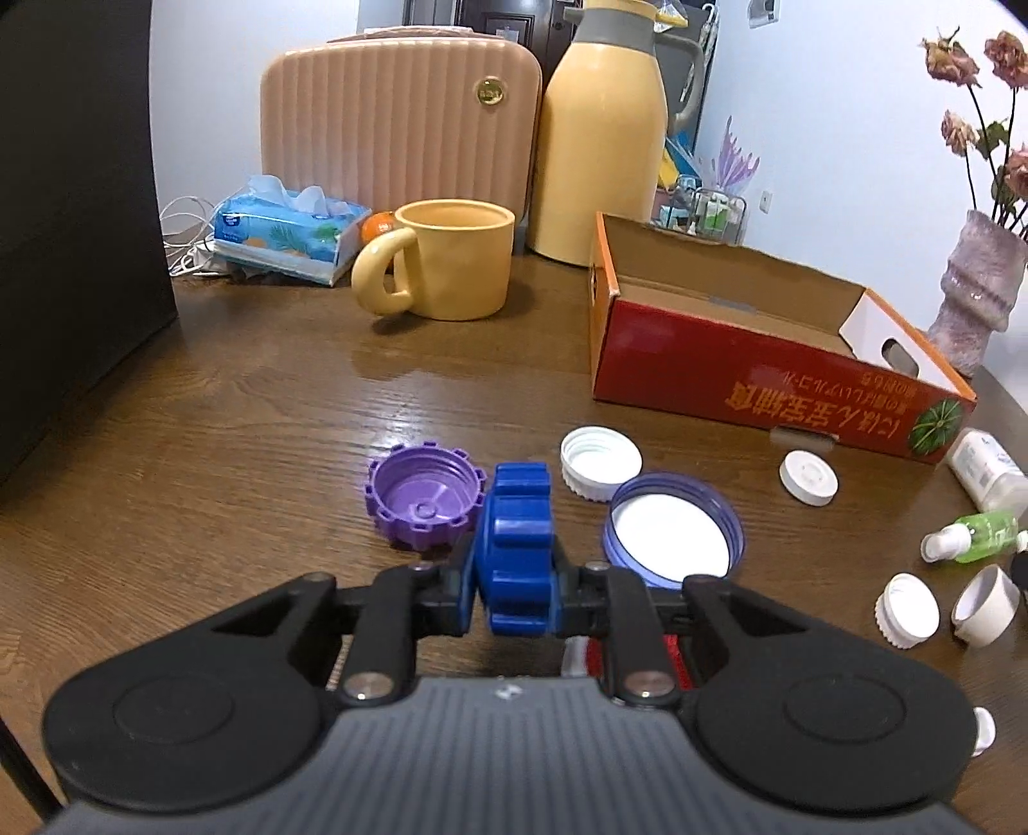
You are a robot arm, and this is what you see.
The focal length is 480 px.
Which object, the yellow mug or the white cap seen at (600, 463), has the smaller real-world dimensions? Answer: the white cap
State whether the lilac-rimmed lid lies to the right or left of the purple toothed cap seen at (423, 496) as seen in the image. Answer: right
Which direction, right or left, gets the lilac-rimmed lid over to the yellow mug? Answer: left
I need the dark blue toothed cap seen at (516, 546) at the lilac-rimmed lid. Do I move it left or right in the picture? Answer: right
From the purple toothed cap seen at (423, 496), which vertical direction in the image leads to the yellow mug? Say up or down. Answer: up
